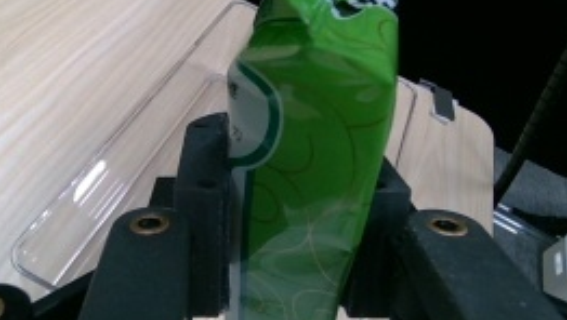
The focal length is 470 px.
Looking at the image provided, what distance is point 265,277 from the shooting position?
0.088 meters

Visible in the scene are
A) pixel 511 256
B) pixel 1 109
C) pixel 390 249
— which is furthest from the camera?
pixel 511 256

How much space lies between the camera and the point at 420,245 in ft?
0.245

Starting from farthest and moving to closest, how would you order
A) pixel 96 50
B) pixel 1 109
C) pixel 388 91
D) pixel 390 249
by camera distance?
pixel 96 50, pixel 1 109, pixel 390 249, pixel 388 91

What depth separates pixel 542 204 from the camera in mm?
1394

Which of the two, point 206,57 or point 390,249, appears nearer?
point 390,249

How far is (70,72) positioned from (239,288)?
0.328 meters

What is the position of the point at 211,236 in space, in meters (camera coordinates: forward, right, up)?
(0.083, -0.013, -0.014)

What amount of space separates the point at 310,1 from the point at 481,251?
0.148 feet

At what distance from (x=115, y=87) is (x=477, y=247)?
342 mm

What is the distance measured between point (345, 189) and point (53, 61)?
1.167 ft

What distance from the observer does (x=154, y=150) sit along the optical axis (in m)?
0.343

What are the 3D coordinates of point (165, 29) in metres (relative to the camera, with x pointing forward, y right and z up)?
(0.432, -0.111, 0.123)

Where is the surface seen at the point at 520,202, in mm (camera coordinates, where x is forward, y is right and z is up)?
(1391, 667, -119)

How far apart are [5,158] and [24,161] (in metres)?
0.012

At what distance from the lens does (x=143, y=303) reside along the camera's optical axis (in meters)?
0.059

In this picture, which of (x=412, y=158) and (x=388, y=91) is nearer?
(x=388, y=91)

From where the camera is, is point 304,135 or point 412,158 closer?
point 304,135

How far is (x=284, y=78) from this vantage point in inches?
2.59

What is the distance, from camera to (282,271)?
86 mm

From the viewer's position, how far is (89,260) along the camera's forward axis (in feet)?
0.905

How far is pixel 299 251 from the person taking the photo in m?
0.083
